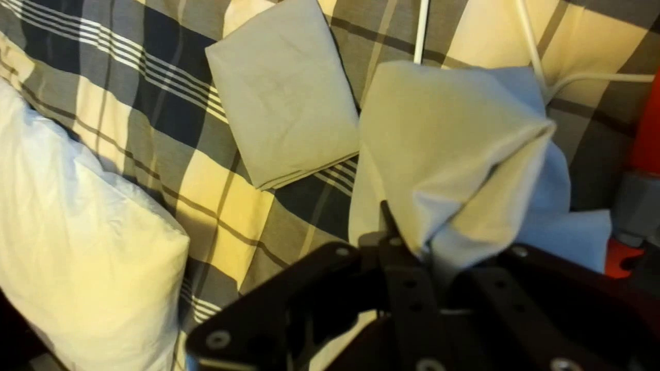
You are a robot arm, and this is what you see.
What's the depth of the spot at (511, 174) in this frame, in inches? 4.5 inches
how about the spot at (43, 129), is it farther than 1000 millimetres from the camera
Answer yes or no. no
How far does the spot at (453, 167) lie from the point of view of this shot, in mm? 120 millimetres
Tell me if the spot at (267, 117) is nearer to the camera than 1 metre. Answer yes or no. yes
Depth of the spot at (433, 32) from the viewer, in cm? 38.7 centimetres
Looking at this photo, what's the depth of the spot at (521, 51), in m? 0.357 metres
